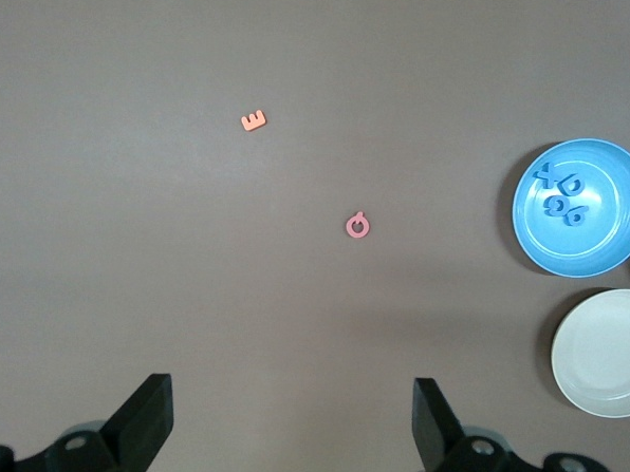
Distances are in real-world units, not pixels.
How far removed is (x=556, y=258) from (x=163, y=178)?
592 mm

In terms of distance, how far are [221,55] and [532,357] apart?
0.648 metres

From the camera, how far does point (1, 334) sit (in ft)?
2.077

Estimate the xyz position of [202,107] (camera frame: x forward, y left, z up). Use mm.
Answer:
(598, 164, 187)

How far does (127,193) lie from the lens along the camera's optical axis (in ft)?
2.005

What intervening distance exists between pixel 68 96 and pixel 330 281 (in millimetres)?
471

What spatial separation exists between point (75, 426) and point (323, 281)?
18.06 inches

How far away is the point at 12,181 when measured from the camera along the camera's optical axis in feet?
2.010

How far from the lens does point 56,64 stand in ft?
1.960

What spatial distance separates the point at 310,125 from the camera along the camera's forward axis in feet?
1.959

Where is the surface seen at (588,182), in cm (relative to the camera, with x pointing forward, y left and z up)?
(59.0, -39.9, 7.9)

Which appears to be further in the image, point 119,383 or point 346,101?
point 119,383

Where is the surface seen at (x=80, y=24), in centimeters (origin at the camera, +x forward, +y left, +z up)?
(59.2, 33.7, 30.4)

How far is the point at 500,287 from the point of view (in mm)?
611

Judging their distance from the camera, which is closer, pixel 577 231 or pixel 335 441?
pixel 577 231

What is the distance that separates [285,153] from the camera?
601mm

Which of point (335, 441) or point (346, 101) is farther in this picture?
point (335, 441)

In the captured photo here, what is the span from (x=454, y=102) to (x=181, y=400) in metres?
0.611

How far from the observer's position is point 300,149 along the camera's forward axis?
60.0 cm

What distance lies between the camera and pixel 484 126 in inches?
23.28

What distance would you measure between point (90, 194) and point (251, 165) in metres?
0.246
